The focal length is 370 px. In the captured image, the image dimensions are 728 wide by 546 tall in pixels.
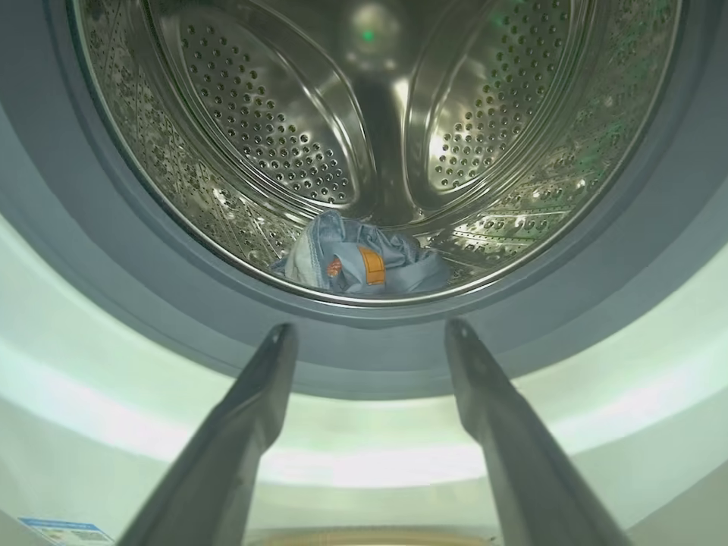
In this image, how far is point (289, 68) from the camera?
0.377 metres

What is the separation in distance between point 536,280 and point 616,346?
0.187 ft

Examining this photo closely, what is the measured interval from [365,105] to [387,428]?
32.6 cm

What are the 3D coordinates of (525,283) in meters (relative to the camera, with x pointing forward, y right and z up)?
(0.233, 0.102, -0.007)

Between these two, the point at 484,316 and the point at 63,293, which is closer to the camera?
the point at 63,293

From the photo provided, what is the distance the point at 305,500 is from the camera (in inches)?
11.20

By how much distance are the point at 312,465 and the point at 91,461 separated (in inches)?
5.26

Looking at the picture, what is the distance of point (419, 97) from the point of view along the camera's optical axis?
0.400m

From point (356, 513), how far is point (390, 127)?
0.380m

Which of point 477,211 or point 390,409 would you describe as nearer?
point 390,409

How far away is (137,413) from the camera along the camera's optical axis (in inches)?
8.51

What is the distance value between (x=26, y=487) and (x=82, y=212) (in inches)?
9.32

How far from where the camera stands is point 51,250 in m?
0.145

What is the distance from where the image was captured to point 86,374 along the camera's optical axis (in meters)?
0.194

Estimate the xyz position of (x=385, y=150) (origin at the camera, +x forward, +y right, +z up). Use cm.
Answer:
(43.8, 2.5, 14.5)

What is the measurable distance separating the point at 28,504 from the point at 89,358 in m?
0.193

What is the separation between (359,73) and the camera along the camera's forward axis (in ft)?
1.255

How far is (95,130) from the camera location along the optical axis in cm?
16.1

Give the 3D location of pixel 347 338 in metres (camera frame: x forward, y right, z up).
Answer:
(0.232, -0.010, -0.040)

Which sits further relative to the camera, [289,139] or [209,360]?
[289,139]

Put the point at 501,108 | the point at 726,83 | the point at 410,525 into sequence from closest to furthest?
the point at 726,83 → the point at 410,525 → the point at 501,108

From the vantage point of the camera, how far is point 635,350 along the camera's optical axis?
210 mm

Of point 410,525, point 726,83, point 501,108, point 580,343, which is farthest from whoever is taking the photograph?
point 501,108
